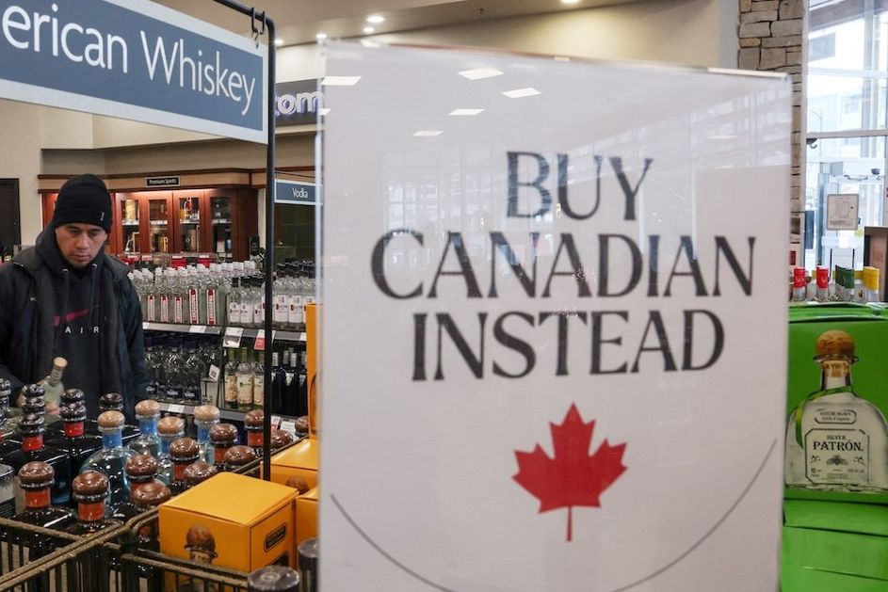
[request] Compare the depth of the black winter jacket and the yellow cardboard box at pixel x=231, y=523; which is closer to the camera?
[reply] yellow cardboard box
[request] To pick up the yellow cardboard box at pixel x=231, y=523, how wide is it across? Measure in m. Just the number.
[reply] 0.11
